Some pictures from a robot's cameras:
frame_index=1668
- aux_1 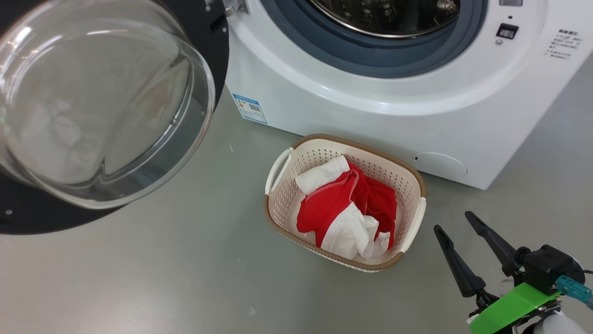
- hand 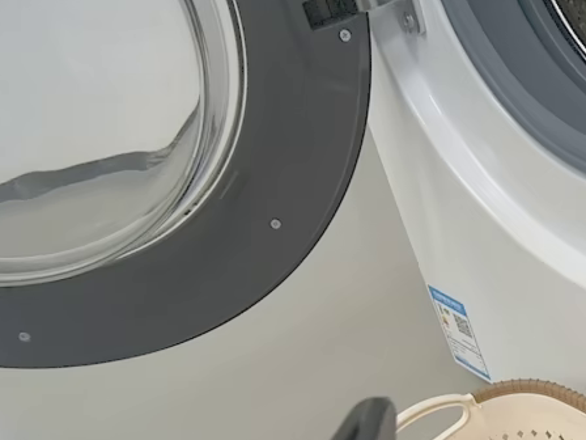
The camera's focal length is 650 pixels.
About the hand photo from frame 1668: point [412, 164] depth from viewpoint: 0.589 metres.
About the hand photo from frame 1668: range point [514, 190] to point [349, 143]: 0.133 metres.
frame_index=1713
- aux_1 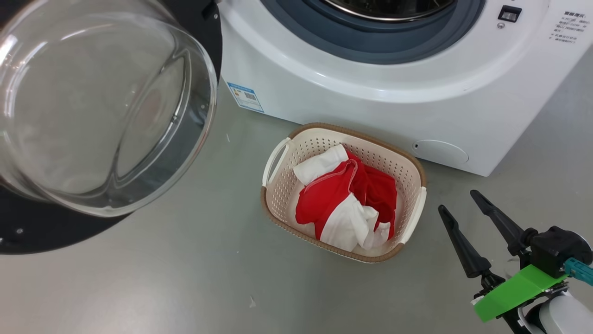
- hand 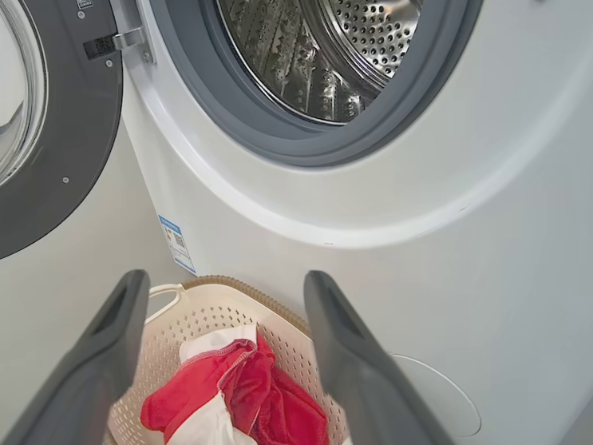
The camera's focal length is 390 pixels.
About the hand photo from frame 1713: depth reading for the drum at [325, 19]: 0.693 metres.
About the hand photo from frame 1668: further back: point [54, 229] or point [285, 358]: Point [285, 358].
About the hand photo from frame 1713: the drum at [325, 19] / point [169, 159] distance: 0.369 metres.
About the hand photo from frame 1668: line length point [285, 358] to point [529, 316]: 0.486 metres.
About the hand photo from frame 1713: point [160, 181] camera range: 0.584 metres.
